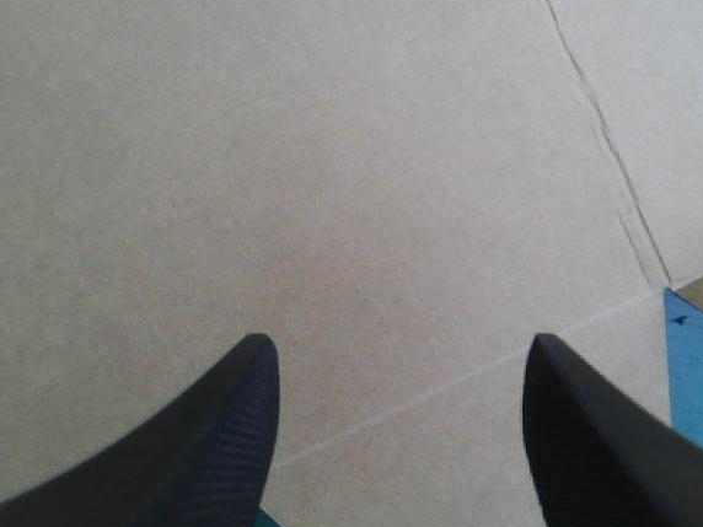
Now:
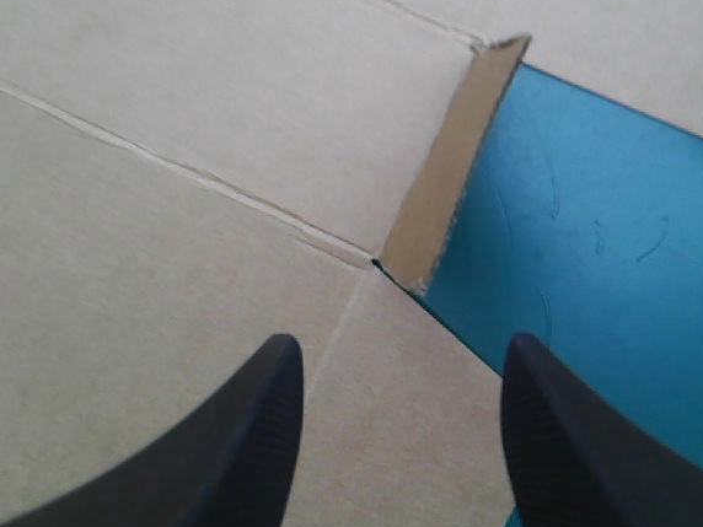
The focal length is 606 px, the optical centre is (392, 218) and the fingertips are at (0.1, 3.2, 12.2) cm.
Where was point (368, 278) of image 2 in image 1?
[648, 299]
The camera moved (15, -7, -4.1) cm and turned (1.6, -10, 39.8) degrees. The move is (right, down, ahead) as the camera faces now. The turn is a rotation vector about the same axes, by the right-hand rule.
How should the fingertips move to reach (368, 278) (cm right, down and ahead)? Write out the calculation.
Same point in image 1: (648, 299)
Lens distortion: small
Without the rotation = (648, 299) rotated by (-1.6, 10, -39.8) degrees = (773, 85)
Shift in x = 773 - 368 = 405 px
Pixels from centre = 773 - 392 = 381 px
Depth = (focal length · move right - pixels from centre · move ahead) / shift = (606 · 15 - 381 · (-4.1)) / 405 = (9090 - (-1562.1)) / 405 = 10652.1 / 405 = 26.3 cm
Right of the camera = (x - centre x) · depth / focal length = (368 - 392) · 26.3 / 606 = -1.0 cm
Down from the camera = (y - centre y) · depth / focal length = (278 - 218) · 26.3 / 606 = 2.6 cm
From the fingertips = (right, down, depth) - fingertips = (-1.0, 2.6, 26.3) - (0.1, 3.2, 12.2) = (-1.1, -0.6, 14.1) cm
If I closed now, would that point be between the fingertips? no
